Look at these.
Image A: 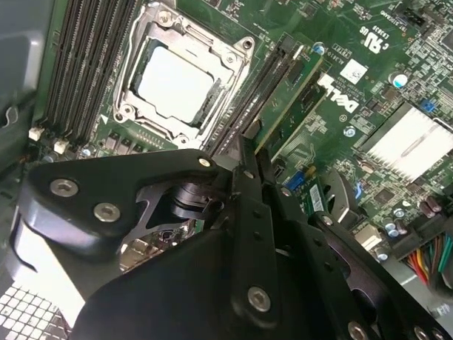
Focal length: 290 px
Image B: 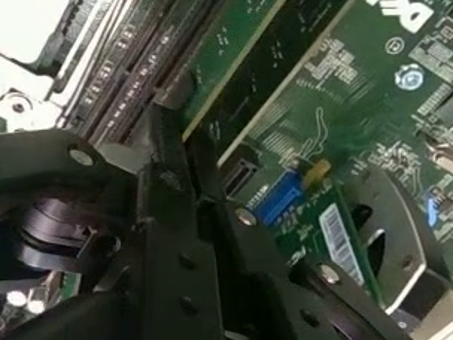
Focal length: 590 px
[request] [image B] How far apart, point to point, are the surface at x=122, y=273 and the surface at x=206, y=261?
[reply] 0.014 meters
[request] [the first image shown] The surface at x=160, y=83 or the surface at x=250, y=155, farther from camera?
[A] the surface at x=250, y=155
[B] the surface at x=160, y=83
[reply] B
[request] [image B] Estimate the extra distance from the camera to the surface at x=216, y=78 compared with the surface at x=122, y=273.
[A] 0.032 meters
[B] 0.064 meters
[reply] B
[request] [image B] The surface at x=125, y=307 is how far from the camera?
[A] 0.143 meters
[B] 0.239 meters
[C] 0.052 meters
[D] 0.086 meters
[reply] D
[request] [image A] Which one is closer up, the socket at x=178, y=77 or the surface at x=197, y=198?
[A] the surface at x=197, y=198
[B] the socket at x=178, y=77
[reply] A
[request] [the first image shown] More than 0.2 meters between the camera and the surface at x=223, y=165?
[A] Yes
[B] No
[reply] B
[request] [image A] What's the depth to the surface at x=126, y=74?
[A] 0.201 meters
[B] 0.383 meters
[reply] A
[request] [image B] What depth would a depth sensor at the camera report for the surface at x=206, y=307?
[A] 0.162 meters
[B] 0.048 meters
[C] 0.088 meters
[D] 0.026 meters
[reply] C
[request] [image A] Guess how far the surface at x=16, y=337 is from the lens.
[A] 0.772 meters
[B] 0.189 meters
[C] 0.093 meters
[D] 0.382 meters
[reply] B
